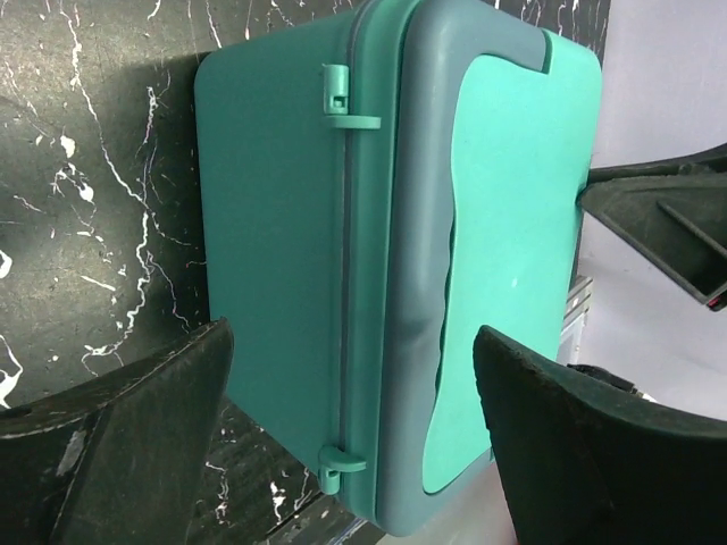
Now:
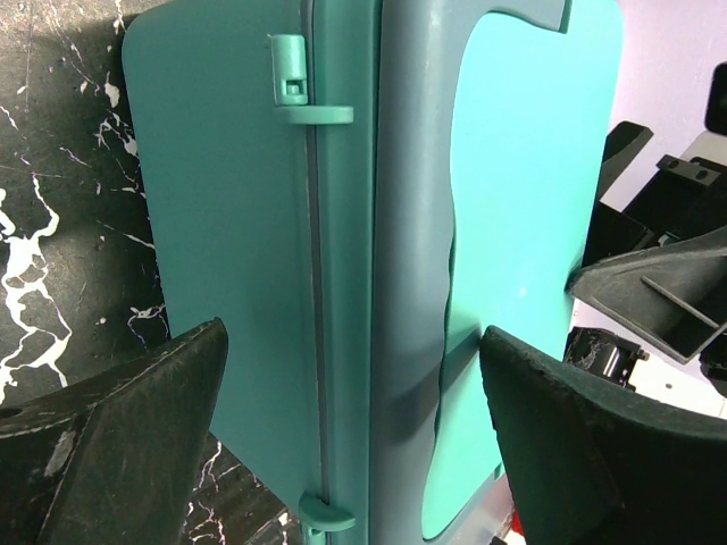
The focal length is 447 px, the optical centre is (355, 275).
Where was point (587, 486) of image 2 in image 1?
on the gripper
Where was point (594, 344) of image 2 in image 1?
hidden
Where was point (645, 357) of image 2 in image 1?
hidden
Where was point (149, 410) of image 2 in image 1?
on the gripper
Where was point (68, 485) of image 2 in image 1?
on the gripper
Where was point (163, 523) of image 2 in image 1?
on the gripper
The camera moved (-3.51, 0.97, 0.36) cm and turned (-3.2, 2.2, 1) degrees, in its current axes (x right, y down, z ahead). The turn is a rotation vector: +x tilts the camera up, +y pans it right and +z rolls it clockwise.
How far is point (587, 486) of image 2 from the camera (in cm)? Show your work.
In image 1: it moves with the camera, so can't triangulate
Estimated depth ≈ 7.7 cm
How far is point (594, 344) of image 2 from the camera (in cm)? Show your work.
In image 1: hidden, so can't triangulate
Estimated depth ≈ 52.2 cm
